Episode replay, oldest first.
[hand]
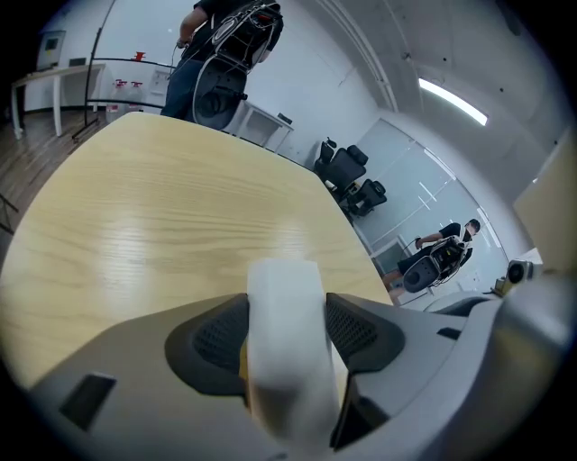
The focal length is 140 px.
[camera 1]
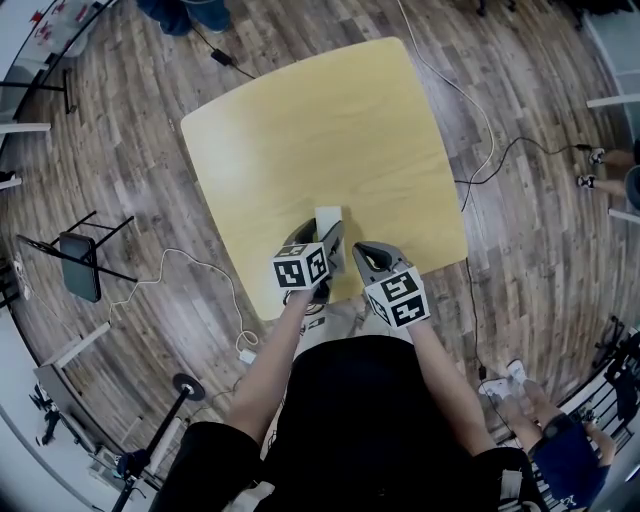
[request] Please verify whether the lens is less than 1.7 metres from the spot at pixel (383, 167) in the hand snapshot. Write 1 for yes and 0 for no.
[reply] 0
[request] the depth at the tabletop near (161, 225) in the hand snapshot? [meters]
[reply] 0.11
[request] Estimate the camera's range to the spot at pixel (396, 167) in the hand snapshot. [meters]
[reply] 2.53
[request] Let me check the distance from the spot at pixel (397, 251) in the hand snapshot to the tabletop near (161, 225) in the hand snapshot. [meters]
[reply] 3.48
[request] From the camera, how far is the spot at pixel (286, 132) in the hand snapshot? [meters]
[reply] 2.62
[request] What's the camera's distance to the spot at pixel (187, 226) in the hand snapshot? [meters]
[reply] 0.12
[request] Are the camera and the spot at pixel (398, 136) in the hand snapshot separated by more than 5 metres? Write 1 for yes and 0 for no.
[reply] 0
